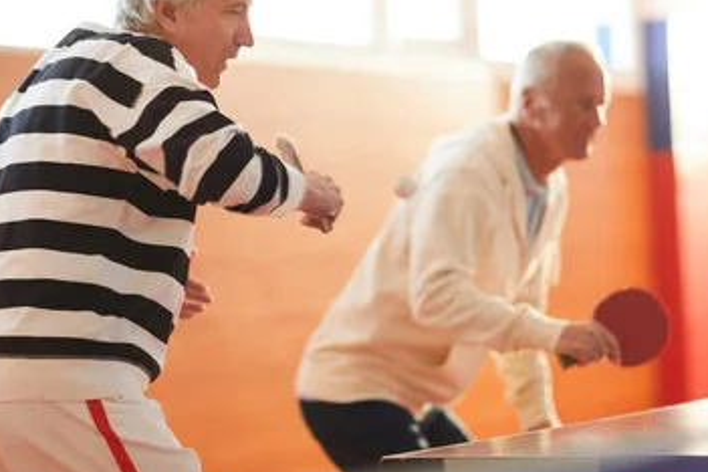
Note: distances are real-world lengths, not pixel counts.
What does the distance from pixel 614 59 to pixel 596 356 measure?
12.5 feet

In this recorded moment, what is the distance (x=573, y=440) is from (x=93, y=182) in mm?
813

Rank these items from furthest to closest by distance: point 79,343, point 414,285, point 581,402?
point 581,402
point 414,285
point 79,343

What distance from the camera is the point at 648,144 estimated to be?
734cm

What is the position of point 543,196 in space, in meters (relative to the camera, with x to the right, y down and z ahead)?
(0.35, -0.07, 3.89)

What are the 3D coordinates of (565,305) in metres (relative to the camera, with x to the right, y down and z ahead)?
(0.70, 0.23, 6.85)

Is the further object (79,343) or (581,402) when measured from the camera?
(581,402)

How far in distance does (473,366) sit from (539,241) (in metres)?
0.28

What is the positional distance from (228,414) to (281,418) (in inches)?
9.5

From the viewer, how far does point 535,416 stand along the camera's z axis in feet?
13.2

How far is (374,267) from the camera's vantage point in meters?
3.78

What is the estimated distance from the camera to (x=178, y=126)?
2494 millimetres

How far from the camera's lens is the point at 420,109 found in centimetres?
611

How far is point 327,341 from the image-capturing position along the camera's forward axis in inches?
149

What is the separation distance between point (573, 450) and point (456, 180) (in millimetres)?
1013

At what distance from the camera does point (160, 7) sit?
2724mm

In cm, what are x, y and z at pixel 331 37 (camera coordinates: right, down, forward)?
(-6, -55, 578)

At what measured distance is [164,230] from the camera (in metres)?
2.62

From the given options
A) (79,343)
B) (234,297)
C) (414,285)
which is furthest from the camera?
(234,297)

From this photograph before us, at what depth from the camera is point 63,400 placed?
2529 mm

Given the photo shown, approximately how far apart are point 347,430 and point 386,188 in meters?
2.29

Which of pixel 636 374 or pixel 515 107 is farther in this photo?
pixel 636 374
